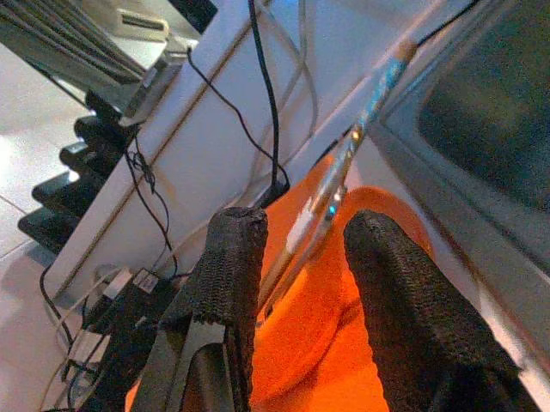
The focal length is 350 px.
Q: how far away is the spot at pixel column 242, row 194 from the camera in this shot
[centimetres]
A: 56.0 cm
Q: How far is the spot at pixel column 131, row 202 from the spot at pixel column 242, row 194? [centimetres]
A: 19.7 cm
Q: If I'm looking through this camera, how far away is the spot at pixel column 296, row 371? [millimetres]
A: 186 mm
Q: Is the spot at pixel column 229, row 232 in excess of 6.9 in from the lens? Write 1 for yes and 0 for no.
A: 0
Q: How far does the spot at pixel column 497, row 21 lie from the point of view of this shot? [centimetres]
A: 36.0 cm
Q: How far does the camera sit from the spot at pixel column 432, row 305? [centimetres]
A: 6.4 cm
